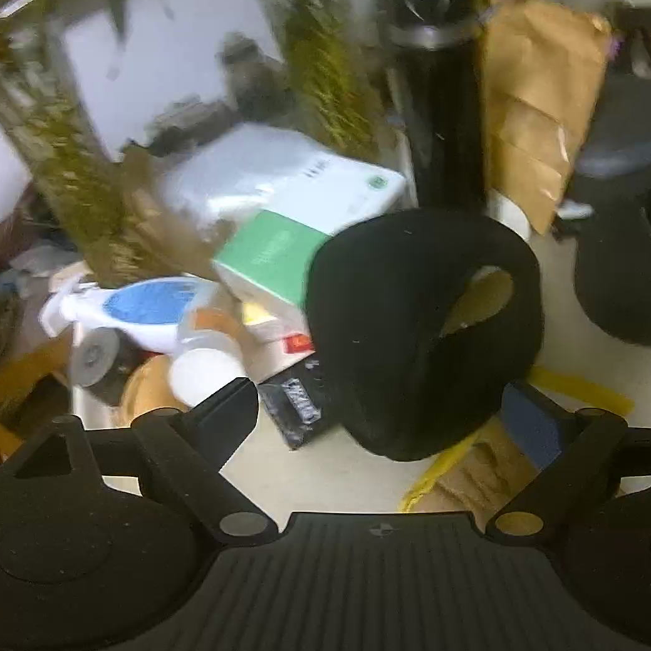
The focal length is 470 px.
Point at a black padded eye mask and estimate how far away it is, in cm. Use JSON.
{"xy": [406, 388], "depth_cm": 21.0}
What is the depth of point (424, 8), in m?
0.25
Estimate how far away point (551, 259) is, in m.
0.38
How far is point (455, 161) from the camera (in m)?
0.34
